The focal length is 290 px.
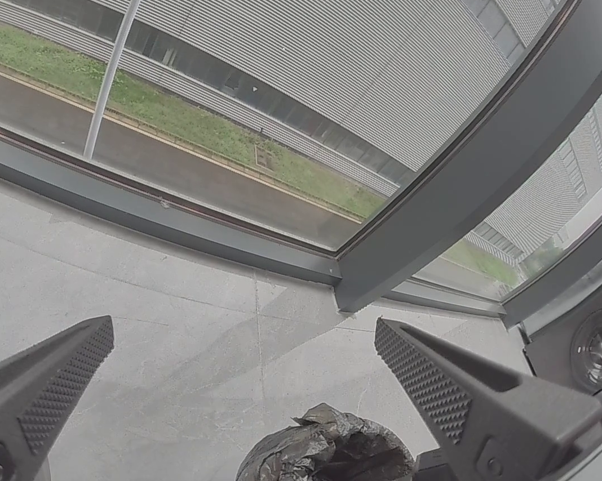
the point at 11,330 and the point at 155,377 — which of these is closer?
the point at 11,330

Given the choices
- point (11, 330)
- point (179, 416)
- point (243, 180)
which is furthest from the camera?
point (243, 180)

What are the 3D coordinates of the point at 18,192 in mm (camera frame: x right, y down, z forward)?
(-468, -58, 346)

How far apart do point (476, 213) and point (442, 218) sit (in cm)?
6.7

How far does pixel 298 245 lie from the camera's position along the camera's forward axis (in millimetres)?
690

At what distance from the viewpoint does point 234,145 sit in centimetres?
50.4

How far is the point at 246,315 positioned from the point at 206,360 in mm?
121

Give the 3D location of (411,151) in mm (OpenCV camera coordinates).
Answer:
(238, -178, 591)

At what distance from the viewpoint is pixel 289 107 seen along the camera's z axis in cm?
46.9

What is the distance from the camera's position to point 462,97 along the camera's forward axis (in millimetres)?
512

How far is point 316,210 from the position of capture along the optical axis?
2.230 ft

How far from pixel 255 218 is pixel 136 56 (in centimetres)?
41.3

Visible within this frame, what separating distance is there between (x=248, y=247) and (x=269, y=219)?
4.00 inches

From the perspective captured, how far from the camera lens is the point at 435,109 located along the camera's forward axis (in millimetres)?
523

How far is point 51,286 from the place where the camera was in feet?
1.101

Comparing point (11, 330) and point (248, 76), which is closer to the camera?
point (11, 330)

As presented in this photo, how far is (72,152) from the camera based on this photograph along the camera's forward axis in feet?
1.350

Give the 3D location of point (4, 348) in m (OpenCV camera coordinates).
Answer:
(-0.365, 0.166, 0.256)

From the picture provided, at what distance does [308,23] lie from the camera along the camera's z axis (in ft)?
1.180

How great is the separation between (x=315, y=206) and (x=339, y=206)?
5.9 cm

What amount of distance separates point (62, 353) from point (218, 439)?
42.8cm

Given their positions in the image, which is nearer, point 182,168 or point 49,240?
point 49,240

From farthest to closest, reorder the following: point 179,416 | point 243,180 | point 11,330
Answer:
point 243,180
point 179,416
point 11,330
